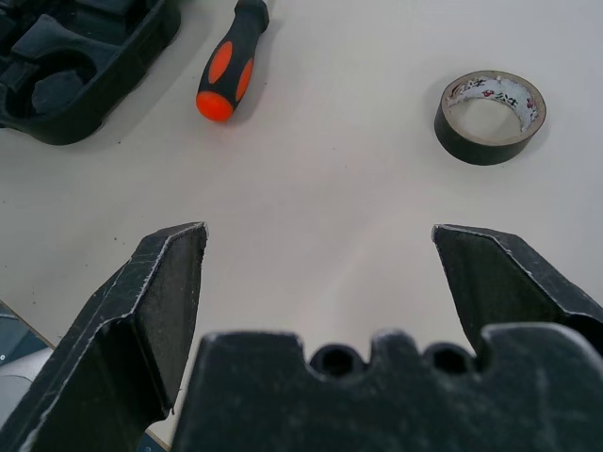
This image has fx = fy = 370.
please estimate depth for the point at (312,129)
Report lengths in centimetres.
~23.2 centimetres
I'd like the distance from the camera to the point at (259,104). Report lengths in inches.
~9.6 inches
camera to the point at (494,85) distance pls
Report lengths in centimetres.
~21.5 centimetres
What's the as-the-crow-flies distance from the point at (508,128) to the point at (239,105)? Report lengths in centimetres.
~16.1 centimetres
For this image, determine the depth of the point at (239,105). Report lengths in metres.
~0.245 metres
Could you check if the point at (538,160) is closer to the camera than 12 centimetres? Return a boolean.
false
